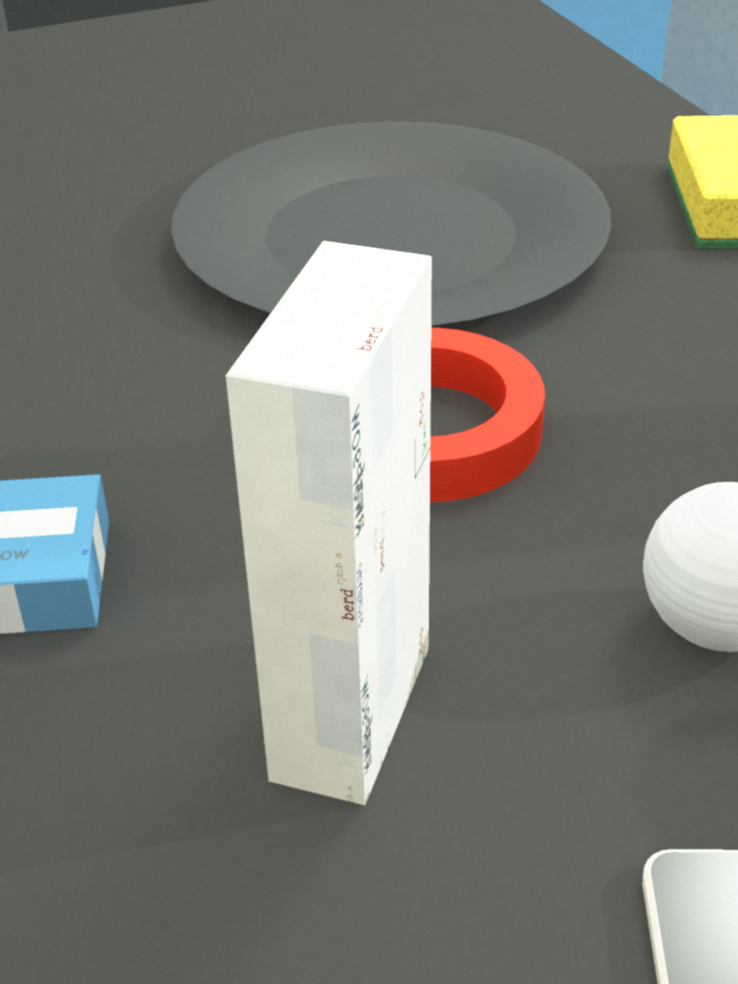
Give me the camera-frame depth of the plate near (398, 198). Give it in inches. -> approx. 33.6 in
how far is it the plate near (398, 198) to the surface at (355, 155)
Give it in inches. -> approx. 2.3 in
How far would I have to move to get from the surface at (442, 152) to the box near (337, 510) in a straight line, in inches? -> approx. 21.2 in
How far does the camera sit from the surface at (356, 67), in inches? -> approx. 40.7 in
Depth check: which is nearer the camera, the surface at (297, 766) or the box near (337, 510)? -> the box near (337, 510)
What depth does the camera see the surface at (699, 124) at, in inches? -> approx. 33.7 in
